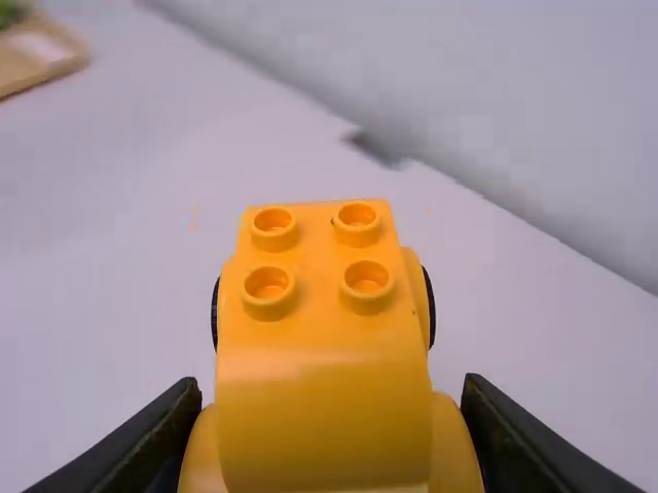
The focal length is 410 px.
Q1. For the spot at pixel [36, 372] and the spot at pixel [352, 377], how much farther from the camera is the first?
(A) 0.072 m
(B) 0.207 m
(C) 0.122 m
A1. (B) 0.207 m

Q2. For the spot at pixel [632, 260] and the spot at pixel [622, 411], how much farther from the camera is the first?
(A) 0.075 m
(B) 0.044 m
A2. (A) 0.075 m

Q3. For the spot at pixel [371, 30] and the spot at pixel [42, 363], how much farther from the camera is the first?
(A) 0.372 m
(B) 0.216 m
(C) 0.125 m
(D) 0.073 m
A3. (C) 0.125 m

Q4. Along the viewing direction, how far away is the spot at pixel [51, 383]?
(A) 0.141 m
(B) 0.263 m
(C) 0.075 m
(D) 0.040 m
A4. (B) 0.263 m

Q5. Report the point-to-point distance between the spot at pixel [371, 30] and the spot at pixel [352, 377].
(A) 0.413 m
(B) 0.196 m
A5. (A) 0.413 m

